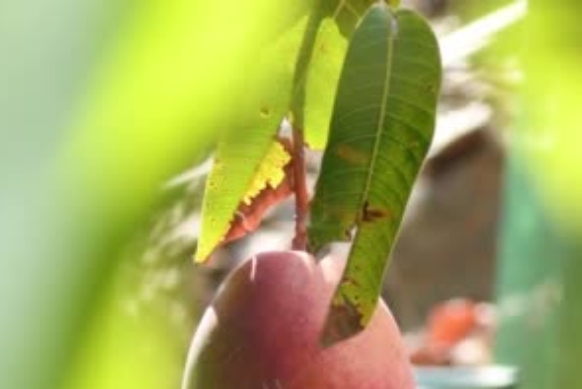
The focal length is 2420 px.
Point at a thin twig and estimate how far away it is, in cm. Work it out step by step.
Location: (300, 192)
Edges: (294, 123), (302, 249)
Span in the image = √((302 - 294)² + (249 - 123)²) = 126 px
Real span ≈ 5.0 cm
Distance from the camera = focal length · real span / span in the image = 2420 · 5.0 / 126 = 96.0 cm
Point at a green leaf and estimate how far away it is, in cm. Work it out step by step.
Location: (249, 141)
Edges: (200, 261), (302, 18)
Span in the image = √((302 - 200)² + (261 - 18)²) = 264 px
Real span ≈ 8.2 cm
Distance from the camera = focal length · real span / span in the image = 2420 · 8.2 / 264 = 75.2 cm
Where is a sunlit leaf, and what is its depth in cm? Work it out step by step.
Location: (322, 81)
Edges: (312, 147), (332, 18)
Span in the image = √((332 - 312)² + (147 - 18)²) = 131 px
Real span ≈ 4.3 cm
Distance from the camera = focal length · real span / span in the image = 2420 · 4.3 / 131 = 79.4 cm
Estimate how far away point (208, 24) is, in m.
0.446
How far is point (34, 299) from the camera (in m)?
0.428
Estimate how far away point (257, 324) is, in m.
0.895
